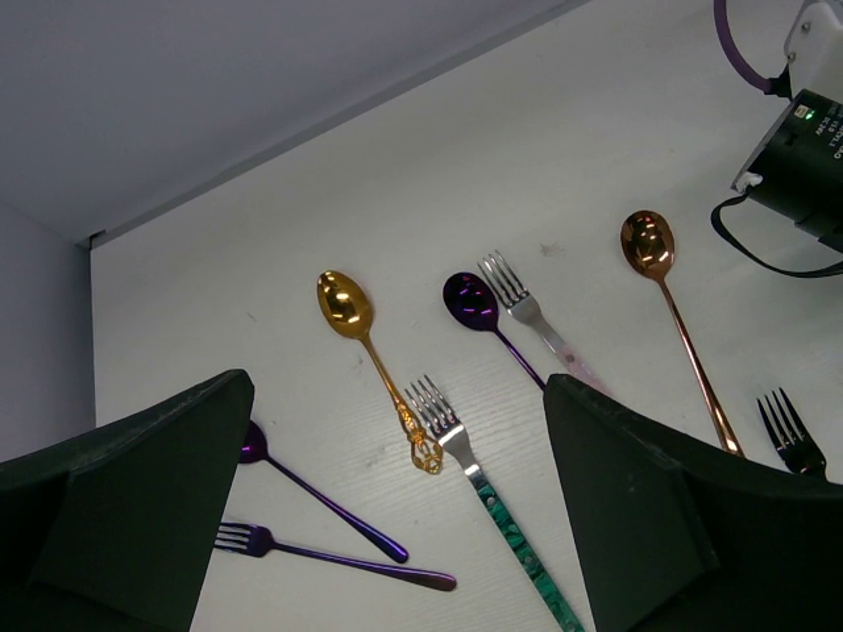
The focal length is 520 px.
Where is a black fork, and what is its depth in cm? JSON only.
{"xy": [804, 457], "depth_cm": 33.5}
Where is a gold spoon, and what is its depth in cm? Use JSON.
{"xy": [344, 303], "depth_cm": 45.7}
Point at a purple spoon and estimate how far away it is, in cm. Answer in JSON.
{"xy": [469, 299], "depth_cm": 42.8}
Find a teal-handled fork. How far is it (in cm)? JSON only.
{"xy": [431, 404], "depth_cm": 42.4}
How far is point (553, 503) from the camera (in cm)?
37.0
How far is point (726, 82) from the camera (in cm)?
45.9
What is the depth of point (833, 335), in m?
0.358
